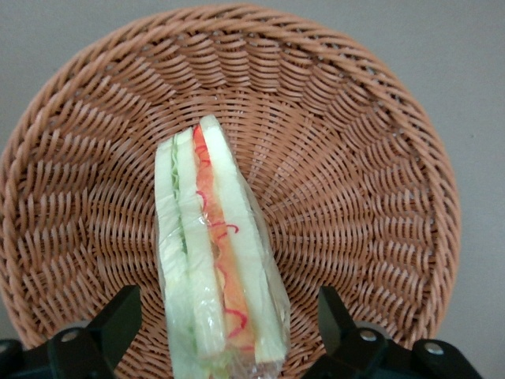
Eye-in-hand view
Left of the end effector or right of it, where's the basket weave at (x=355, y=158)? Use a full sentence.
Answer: Horizontally, the basket weave at (x=355, y=158) is offset from the gripper to the right.
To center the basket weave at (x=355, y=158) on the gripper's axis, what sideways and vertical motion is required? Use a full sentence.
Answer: The in-plane displacement from the gripper axis to the basket weave at (x=355, y=158) amounts to 3.4 inches right and 2.6 inches up.
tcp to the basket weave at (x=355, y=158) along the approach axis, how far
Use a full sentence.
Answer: For the fingertips to be even with the basket weave at (x=355, y=158), the arm must advance 2.9 inches.
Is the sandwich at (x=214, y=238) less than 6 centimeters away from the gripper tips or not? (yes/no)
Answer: yes
